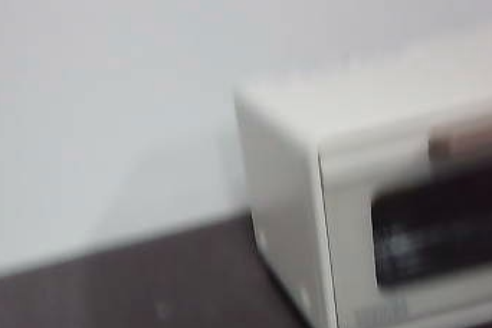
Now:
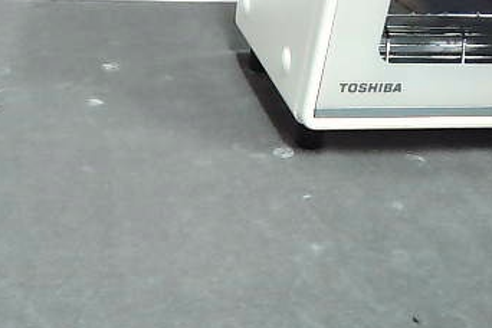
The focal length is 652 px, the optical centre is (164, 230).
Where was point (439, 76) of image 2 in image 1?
[433, 286]
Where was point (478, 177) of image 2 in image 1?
out of view
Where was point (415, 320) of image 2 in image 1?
out of view
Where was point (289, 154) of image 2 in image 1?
out of view
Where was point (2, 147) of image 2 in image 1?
out of view
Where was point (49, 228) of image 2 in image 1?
out of view
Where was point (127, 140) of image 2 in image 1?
out of view
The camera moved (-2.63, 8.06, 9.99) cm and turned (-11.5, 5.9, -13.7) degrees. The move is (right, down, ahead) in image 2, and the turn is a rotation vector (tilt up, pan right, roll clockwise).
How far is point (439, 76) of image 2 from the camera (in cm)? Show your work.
Match in image 1: (433, 286)
Lens distortion: small
With the camera's turn undone = (433, 286) rotated by (11.5, -5.9, 13.7) degrees = (352, 208)
Disparity in y = 208 - 76 = 132 px
Pixels from centre = 208 - 230 = -22 px
Depth = (focal length × move down - pixels from centre × move ahead) / disparity = (652 × 8.06 - (-22) × 9.99) / 132 = (5255.12 - (-219.78)) / 132 = 5474.9 / 132 = 41.5 cm
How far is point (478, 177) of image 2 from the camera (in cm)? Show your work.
Match in image 1: out of view, so can't triangulate
Depth by eye ≈ 44.0 cm
